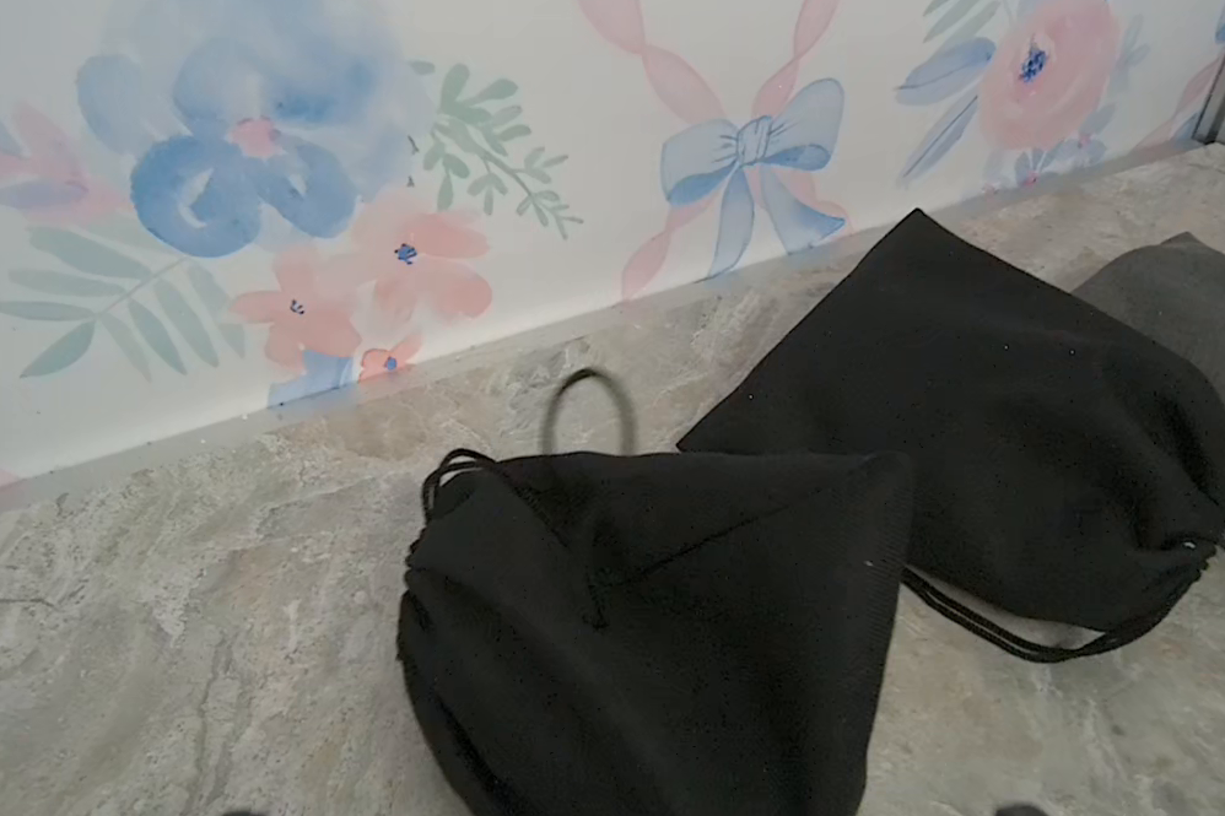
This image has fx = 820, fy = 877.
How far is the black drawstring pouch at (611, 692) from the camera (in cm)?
27.6
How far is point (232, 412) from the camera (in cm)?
48.0
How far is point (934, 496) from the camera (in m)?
0.344
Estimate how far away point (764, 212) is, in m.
0.588
